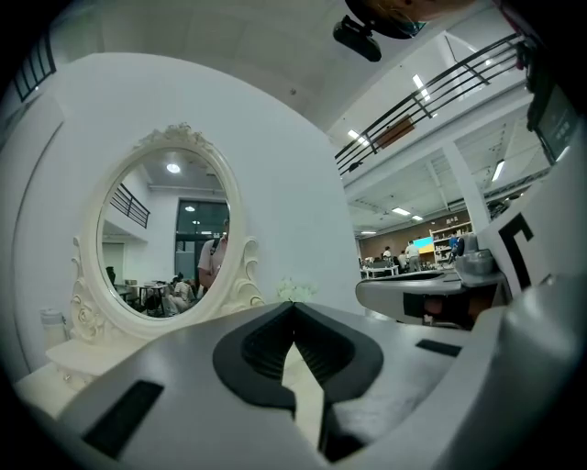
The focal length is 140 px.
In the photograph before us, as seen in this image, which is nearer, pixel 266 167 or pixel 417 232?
pixel 266 167

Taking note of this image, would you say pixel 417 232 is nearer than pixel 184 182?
No

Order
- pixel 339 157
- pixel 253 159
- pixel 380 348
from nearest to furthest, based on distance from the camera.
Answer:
pixel 380 348 → pixel 253 159 → pixel 339 157

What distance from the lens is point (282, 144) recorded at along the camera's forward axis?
2.134 ft

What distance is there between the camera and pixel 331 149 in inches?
36.99

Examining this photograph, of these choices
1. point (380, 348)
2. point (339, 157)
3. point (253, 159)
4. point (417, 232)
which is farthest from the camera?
point (417, 232)

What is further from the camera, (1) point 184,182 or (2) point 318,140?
(2) point 318,140

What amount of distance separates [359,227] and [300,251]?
4.924 meters

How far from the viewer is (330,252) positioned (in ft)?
2.101

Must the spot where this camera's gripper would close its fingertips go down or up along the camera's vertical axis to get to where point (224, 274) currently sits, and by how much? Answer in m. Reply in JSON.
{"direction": "down", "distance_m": 0.059}

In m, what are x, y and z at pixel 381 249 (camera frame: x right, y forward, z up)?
(3.613, 5.000, -0.631)

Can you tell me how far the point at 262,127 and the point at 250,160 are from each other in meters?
0.266

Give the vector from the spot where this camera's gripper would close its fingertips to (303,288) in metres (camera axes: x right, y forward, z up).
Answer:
(0.023, 0.253, -0.098)

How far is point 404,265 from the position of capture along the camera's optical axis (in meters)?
4.577

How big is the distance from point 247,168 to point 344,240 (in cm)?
59.3

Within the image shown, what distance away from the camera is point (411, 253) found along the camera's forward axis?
430.1 centimetres

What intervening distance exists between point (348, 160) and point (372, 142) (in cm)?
95.6

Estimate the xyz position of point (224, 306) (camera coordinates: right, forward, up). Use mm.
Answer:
(-191, 343, -206)

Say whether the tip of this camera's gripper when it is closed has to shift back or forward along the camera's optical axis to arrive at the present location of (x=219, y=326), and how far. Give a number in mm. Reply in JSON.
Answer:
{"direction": "back", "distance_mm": 48}

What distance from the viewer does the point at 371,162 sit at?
2.357 metres

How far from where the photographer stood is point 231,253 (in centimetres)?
37.8

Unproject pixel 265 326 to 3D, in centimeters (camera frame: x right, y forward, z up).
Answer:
(-1.4, 6.7, -5.1)

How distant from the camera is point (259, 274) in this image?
1.412 feet

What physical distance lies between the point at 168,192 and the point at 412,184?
4067 millimetres

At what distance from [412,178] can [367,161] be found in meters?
1.078

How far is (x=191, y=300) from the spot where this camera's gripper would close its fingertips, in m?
0.381

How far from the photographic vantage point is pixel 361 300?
131 millimetres
